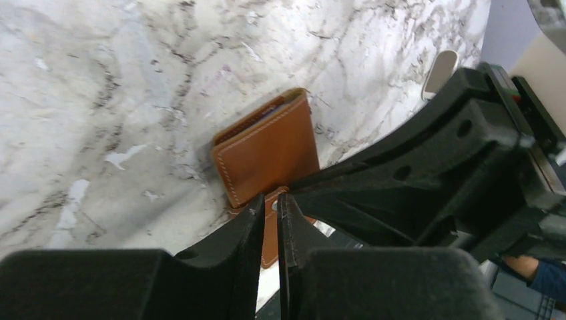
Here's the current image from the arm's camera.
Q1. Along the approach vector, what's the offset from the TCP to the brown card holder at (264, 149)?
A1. I'd say 0.033 metres.

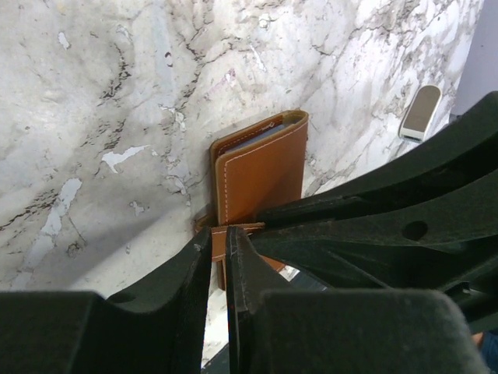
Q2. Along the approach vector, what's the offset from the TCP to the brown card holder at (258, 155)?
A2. I'd say 0.043 metres.

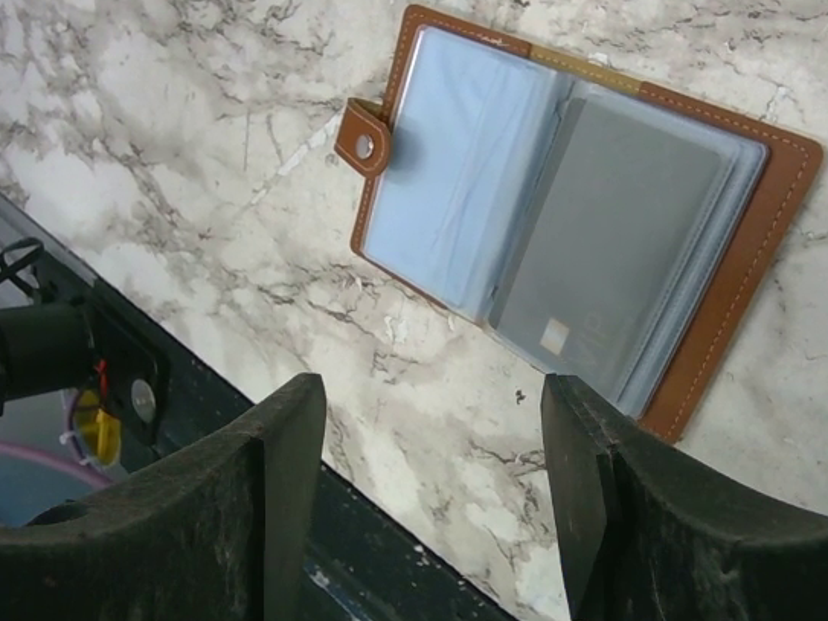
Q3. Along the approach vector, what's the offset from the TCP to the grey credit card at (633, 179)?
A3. I'd say 0.077 metres.

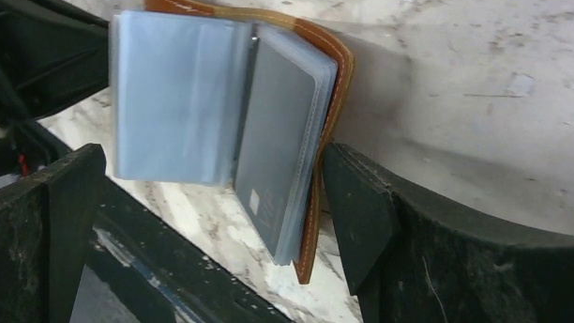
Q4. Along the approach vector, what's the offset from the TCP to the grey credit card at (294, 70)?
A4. I'd say 0.027 metres.

